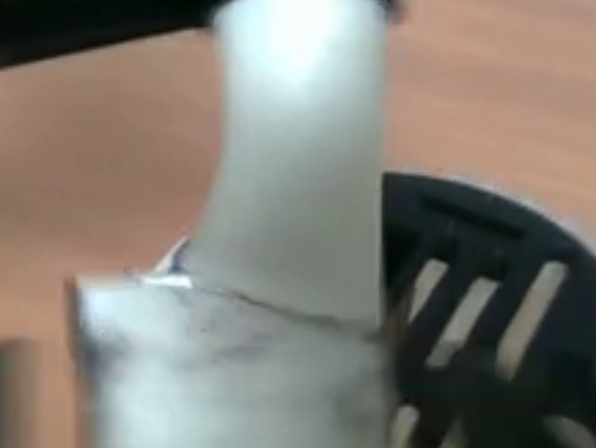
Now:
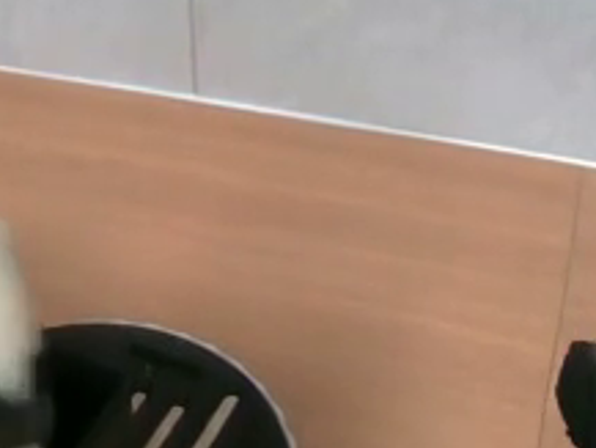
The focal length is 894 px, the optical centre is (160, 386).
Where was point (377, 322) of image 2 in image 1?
out of view
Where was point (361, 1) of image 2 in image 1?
out of view
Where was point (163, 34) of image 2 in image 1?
out of view
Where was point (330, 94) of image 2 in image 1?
out of view
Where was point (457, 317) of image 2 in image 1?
out of view
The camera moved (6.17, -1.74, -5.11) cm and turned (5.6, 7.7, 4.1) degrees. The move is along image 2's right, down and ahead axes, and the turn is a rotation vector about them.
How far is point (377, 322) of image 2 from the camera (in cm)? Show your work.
Match in image 1: out of view, so can't triangulate
Depth ≈ 62.7 cm
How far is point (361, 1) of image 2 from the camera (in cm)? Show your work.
Match in image 1: out of view, so can't triangulate
Depth ≈ 63.6 cm
